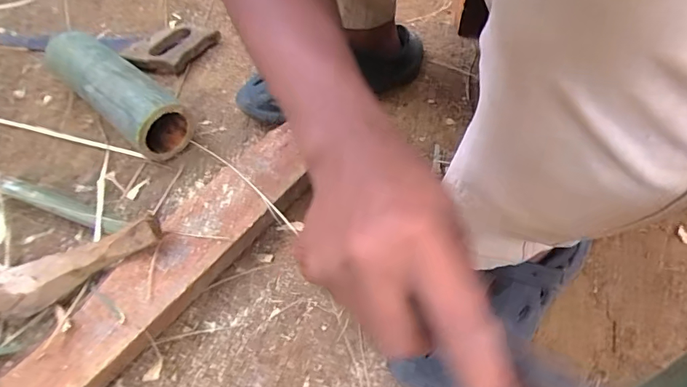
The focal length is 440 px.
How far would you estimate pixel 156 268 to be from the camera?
0.485m

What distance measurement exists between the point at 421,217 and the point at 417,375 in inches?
10.45

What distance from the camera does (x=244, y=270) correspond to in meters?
0.522

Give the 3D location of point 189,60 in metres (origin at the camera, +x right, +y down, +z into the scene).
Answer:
(-0.243, -0.211, 0.701)

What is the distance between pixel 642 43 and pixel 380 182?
122 millimetres

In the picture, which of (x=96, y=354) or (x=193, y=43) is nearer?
(x=96, y=354)

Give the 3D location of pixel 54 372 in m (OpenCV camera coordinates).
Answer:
(-0.280, 0.174, 0.431)

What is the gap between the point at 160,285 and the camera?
0.477m

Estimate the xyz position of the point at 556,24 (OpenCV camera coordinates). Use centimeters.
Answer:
(6.1, -4.9, 12.8)

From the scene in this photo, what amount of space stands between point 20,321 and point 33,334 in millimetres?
22

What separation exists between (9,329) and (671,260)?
0.747m

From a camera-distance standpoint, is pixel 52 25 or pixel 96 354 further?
pixel 52 25

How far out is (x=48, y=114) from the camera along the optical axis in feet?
2.252

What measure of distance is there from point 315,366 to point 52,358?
0.259m

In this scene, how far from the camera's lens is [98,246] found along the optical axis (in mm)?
481

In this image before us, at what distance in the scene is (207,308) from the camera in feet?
1.632

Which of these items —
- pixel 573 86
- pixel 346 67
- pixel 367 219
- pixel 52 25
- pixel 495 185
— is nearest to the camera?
pixel 573 86

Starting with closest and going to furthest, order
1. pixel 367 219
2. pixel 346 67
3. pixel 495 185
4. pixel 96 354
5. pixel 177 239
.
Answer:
1. pixel 367 219
2. pixel 495 185
3. pixel 346 67
4. pixel 96 354
5. pixel 177 239

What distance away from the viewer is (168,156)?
1.998ft

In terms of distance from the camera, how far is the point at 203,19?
0.776 meters

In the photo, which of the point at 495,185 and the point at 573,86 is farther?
the point at 495,185

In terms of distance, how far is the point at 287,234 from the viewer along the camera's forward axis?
0.543 m

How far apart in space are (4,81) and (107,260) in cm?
45.9
